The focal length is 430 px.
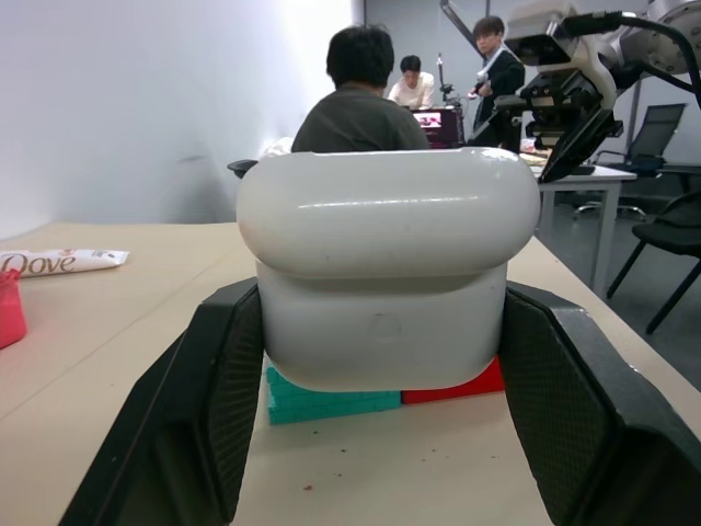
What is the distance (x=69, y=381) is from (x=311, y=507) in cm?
21.8

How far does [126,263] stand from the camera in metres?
0.58

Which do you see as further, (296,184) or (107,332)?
(107,332)

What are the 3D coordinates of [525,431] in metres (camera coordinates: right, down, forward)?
(0.034, 0.031, 0.080)

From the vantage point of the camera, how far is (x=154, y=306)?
442 millimetres

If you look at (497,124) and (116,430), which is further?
(497,124)

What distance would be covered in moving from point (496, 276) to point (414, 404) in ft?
0.67

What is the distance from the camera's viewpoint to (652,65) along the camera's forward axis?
314 mm

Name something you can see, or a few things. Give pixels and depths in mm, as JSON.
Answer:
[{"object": "case", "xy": [385, 274], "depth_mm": 77}]

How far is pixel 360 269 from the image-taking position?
76 millimetres

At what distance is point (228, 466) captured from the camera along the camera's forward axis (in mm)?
69

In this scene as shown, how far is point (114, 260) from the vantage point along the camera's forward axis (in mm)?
557

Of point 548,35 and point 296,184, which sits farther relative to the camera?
point 548,35

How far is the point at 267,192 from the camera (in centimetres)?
7.7

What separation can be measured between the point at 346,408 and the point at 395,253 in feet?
0.67

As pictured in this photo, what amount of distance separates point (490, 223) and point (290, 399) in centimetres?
20.5

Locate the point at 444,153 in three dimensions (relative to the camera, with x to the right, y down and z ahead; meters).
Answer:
(0.019, -0.021, 0.080)

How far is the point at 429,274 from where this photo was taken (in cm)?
7.7
